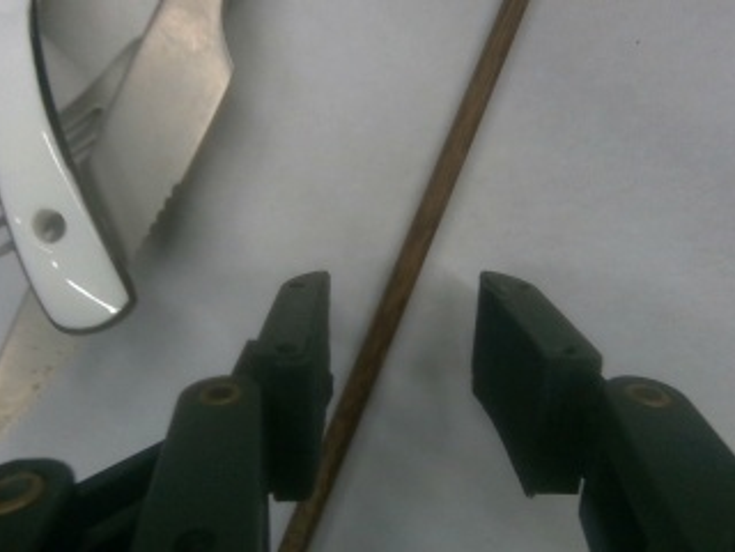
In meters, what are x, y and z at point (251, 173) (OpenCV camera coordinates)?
(-0.028, -0.024, 0.118)

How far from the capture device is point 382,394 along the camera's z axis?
4.69 inches

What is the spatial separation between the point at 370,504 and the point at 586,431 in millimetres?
67

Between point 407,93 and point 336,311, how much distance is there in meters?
0.053

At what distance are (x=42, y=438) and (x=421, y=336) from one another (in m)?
0.098

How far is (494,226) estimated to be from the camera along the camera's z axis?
0.116 m

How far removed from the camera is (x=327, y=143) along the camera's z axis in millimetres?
117

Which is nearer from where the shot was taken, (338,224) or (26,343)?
(26,343)

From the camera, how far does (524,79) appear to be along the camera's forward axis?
0.115 m

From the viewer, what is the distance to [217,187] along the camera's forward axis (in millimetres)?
118

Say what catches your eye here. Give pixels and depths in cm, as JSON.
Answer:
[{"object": "brown chopstick", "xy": [412, 247], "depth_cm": 11.7}]

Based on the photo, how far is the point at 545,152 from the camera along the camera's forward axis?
0.115 meters

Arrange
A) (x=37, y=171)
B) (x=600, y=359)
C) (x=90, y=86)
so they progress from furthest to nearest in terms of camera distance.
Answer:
(x=90, y=86) → (x=37, y=171) → (x=600, y=359)

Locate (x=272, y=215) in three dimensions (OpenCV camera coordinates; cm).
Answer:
(-2.3, -1.4, 11.8)

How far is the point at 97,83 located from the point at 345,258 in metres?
0.070

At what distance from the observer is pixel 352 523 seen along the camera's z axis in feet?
0.397

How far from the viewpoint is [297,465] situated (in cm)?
7.2
